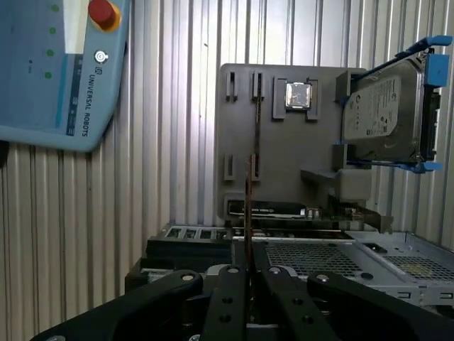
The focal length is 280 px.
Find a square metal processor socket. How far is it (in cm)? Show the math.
Position in the image: (299, 92)
Endpoints: (298, 82), (298, 109)
Apparent span = 109 − 82 = 27 px
Actual span ≈ 3.6 cm
Distance = focal length × actual span ÷ apparent span = 280 × 3.6 ÷ 27 = 37.3 cm
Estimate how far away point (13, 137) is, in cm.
35.5
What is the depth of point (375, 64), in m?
0.393
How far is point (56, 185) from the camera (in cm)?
39.4
